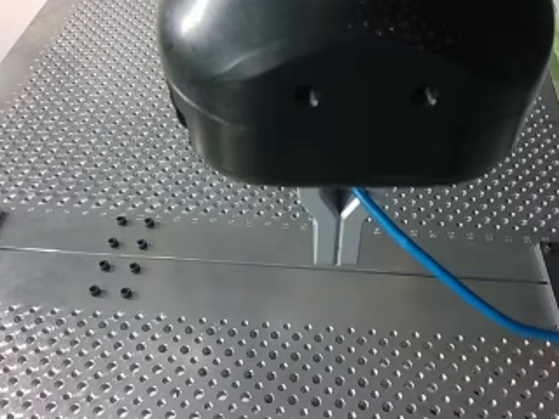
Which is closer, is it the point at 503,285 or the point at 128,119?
the point at 503,285

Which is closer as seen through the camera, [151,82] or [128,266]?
[128,266]

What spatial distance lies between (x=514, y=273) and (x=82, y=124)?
0.54 m

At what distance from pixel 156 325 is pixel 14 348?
0.408ft

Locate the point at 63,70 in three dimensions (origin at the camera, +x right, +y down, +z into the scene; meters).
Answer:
(-0.305, -0.197, 0.773)

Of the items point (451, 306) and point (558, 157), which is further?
point (558, 157)

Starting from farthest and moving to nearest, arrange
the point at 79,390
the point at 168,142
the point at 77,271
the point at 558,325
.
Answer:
the point at 168,142
the point at 77,271
the point at 558,325
the point at 79,390

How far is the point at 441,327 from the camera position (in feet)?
1.61

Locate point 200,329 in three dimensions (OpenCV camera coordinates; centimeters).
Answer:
(-7.4, 11.1, 49.3)

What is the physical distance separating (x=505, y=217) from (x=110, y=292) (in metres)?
0.43

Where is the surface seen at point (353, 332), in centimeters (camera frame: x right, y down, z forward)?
(6.9, 11.5, 49.1)

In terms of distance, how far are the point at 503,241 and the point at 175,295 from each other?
34.7cm

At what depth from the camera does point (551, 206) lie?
59.4 cm

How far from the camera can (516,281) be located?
52.6 centimetres

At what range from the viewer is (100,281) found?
0.53 meters

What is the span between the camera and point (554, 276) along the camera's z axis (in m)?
0.53

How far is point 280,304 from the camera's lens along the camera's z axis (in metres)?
0.51

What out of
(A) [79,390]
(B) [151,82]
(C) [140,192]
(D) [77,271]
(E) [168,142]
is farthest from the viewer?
(B) [151,82]

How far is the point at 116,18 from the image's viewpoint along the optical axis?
0.87 meters

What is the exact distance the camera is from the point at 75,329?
1.621 feet

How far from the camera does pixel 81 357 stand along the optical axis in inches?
18.70

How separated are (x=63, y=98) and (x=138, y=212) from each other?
0.24 m

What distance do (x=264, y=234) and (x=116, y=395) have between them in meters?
0.21
